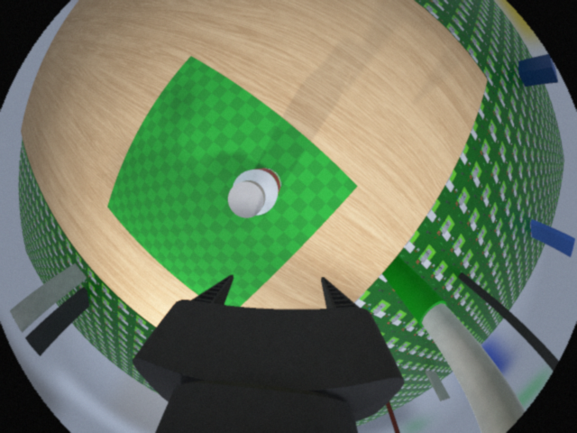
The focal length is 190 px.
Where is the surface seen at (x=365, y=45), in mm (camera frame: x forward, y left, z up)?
(213, -131, 291)

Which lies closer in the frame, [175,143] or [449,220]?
[175,143]

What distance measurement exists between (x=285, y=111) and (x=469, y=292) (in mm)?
2181

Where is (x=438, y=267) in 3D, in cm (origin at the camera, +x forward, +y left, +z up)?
(105.4, -109.2, -37.1)

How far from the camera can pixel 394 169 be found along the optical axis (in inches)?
10.69

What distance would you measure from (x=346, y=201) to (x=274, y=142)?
0.14 metres

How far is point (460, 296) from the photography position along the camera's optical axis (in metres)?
1.16

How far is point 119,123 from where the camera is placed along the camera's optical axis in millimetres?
241

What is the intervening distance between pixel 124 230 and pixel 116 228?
0.100 ft

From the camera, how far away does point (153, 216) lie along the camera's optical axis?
292mm

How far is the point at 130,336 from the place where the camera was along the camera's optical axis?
131.8 centimetres

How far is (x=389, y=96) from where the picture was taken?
0.24m

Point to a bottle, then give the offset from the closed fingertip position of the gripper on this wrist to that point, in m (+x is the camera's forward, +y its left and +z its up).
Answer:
[251,194], offset (-0.012, 0.019, 0.073)

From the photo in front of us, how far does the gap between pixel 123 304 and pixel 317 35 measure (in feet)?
7.10

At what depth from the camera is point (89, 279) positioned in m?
1.13

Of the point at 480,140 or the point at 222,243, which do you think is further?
the point at 480,140

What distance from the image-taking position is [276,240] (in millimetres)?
303
